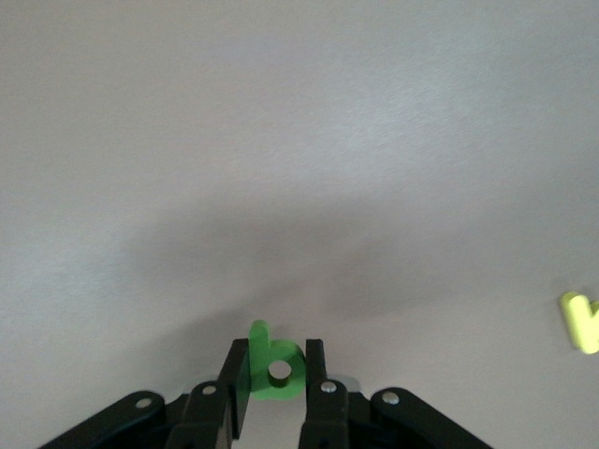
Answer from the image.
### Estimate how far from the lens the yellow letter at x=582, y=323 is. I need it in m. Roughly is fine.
Close to 0.19 metres.

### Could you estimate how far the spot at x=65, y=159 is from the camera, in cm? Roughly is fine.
Approximately 21 centimetres.

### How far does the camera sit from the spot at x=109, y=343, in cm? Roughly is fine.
22 centimetres or so.

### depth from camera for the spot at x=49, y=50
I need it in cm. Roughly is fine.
Estimated at 20 centimetres.

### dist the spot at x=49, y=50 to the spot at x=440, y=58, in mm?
About 215 millimetres, straight-line.

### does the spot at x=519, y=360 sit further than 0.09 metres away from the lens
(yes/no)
yes

